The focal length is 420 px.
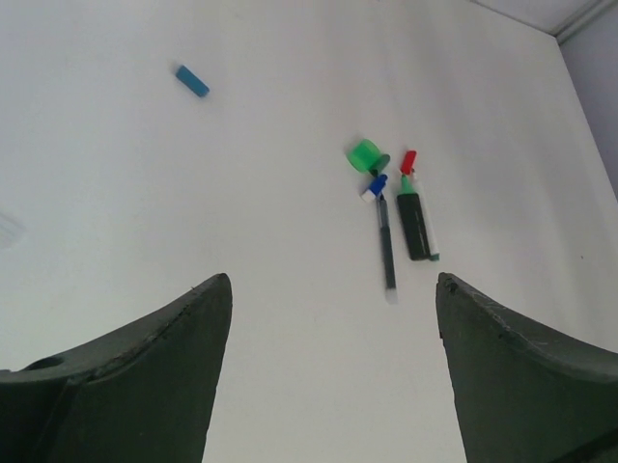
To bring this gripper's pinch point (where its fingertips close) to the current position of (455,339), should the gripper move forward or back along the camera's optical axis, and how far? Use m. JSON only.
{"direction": "back", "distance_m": 0.028}

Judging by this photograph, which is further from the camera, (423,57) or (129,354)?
(423,57)

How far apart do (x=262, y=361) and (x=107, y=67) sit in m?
0.279

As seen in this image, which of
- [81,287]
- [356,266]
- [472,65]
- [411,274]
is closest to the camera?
[81,287]

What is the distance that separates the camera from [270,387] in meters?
0.330

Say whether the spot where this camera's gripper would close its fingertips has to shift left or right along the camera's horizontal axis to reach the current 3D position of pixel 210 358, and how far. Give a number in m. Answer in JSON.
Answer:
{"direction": "left", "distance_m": 0.038}

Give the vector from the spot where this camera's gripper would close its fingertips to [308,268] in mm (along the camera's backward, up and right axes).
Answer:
(-230, -16, -9)

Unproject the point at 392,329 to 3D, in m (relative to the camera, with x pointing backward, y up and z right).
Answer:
(-0.394, -0.094, 0.081)

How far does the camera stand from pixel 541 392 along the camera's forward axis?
7.0cm

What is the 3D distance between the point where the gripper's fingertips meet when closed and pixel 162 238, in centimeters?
22.2

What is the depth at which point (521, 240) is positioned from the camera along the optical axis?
0.524 m

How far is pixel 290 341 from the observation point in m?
0.348

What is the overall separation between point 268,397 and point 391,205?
0.233 meters

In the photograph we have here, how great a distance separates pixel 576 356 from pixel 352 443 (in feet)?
1.022

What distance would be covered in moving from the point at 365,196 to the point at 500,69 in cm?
39.7

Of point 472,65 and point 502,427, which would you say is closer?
point 502,427

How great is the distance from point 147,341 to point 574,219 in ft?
2.192

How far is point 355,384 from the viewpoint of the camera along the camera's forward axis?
361mm

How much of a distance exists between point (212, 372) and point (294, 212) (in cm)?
27.1

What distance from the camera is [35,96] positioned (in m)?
0.330

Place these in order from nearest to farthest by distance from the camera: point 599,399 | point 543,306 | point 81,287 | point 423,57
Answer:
point 599,399 → point 81,287 → point 543,306 → point 423,57

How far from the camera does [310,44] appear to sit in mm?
476

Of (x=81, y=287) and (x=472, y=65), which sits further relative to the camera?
(x=472, y=65)

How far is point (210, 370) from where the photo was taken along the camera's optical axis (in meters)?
0.126

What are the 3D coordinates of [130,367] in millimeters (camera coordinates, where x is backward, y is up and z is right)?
(-79, -25, -33)

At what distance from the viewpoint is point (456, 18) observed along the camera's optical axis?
0.637 m

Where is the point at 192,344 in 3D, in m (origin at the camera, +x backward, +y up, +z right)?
(-0.111, -0.030, -0.030)
